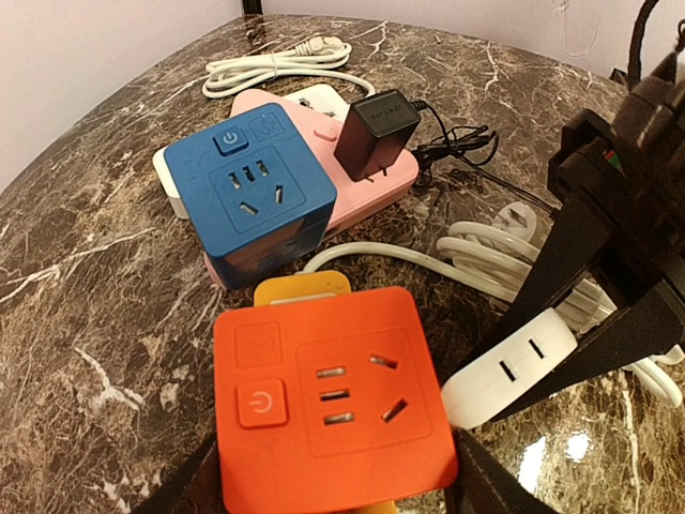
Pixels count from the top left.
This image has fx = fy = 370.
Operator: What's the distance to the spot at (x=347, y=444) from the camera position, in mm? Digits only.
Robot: 81
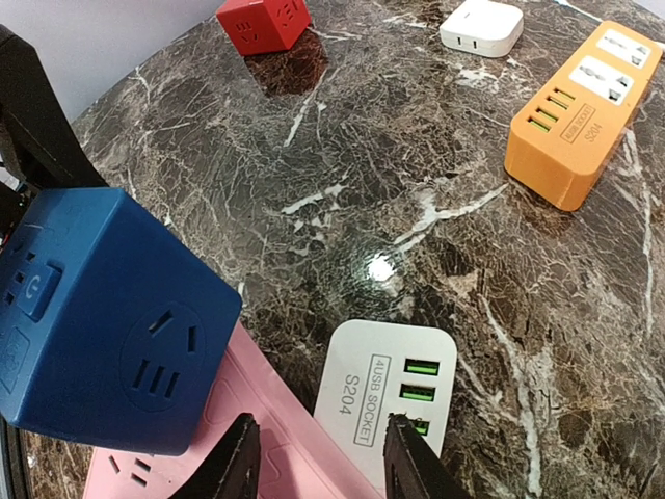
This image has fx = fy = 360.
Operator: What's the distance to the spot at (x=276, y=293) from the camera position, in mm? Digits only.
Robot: 188
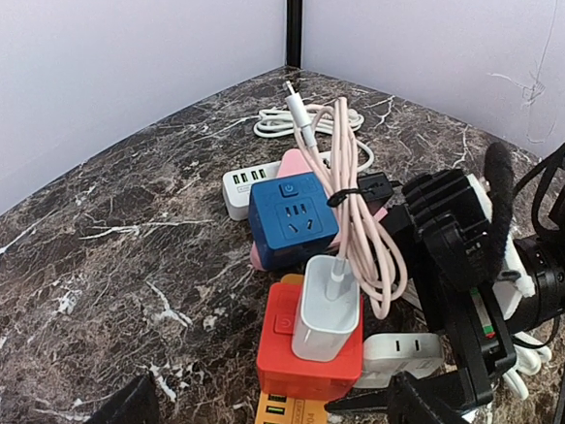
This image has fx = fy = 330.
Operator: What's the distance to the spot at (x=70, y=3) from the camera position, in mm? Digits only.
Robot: 364
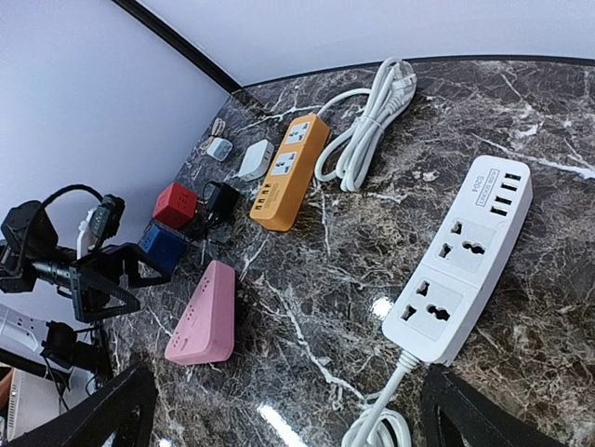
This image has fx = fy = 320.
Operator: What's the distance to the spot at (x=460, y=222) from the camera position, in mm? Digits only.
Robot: 202
